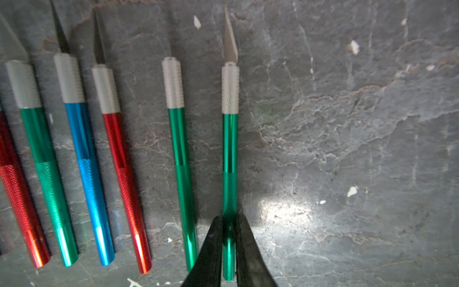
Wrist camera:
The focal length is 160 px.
Question: Depth to the green carving knife seen at 230,148, please.
Answer: Looks like 0.08m.

Question: How should I move — left/right, up/down — so the gripper aims at the green carving knife seen at 230,148?
Answer: You'd go 0.00m right and 0.05m up.

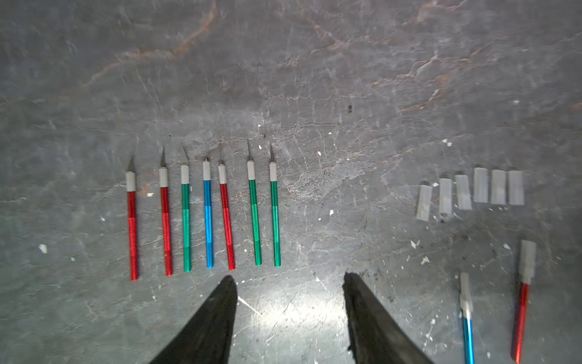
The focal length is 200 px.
Question: Depth to the blue knife seen at 466,318, please.
Answer: Looks like 0.25m.

Question: How should I move — left/right, up/down — so the gripper aims at the blue knife seen at 466,318?
Answer: You'd go 0.22m right and 0.18m down.

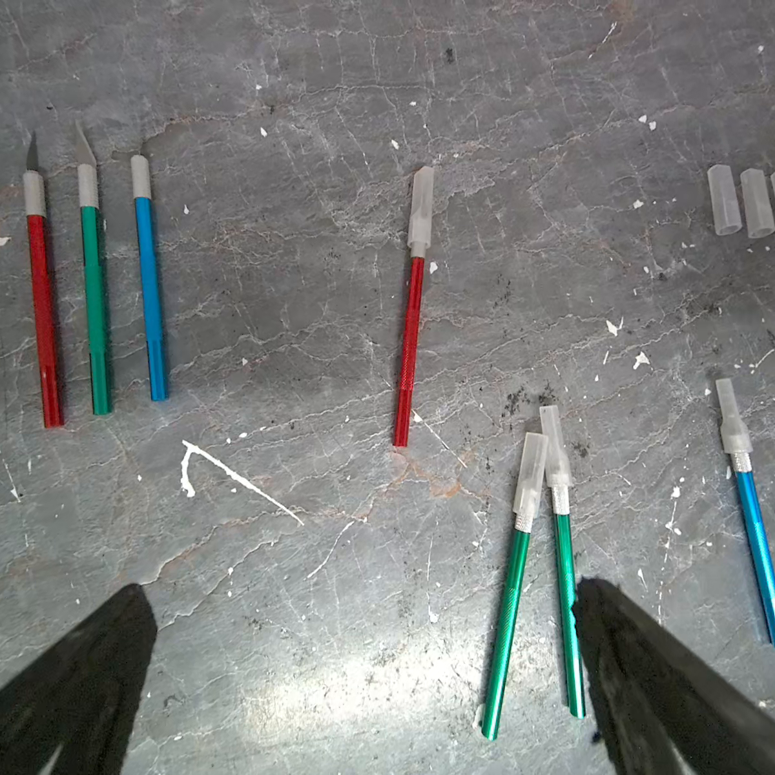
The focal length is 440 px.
Question: Depth to the capped red knife seen at 411,336, please.
Answer: Looks like 0.23m.

